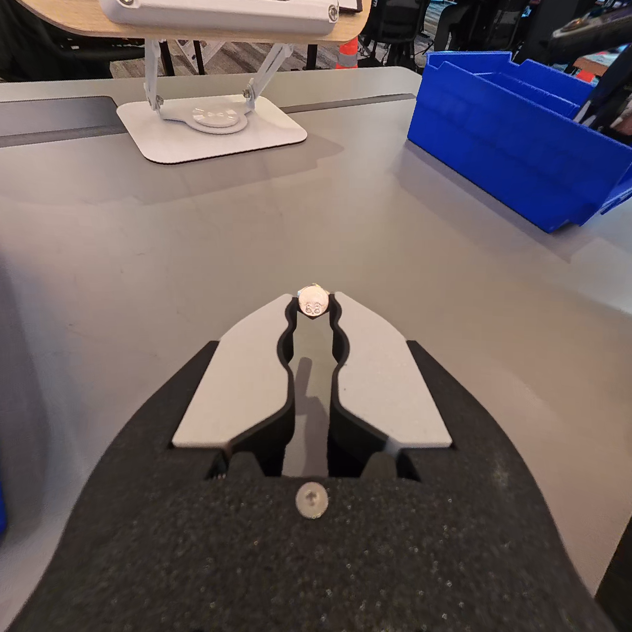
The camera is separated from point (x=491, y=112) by 12.8 inches.
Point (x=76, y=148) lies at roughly 12.0 inches from the camera.
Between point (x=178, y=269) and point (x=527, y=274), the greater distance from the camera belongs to point (x=527, y=274).
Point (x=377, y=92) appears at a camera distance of 21.6 inches.
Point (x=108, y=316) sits 7.7 inches from the camera.
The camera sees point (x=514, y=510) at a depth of 2.0 inches.
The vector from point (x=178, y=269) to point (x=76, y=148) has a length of 9.1 inches.
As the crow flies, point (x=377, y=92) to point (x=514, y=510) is 28.0 inches.
